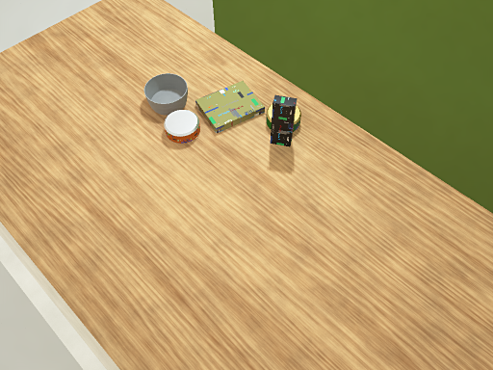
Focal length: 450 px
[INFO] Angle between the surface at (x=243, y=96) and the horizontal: 0 deg
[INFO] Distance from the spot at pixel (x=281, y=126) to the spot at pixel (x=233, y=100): 177 mm
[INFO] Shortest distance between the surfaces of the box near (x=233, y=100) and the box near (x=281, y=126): 75 mm
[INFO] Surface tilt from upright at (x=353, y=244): 90 deg
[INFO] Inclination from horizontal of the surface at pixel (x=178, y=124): 0 deg
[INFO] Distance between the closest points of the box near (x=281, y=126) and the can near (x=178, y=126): 174 mm
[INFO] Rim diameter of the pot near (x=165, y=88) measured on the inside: 104 mm
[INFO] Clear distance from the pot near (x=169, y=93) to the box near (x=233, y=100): 22 mm
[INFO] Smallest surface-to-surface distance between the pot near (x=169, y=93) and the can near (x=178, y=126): 14 mm
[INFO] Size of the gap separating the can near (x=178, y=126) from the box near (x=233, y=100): 24 mm
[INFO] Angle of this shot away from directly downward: 34 deg
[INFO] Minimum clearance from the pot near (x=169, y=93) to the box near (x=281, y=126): 234 mm
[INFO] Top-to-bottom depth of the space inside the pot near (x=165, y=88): 45 mm
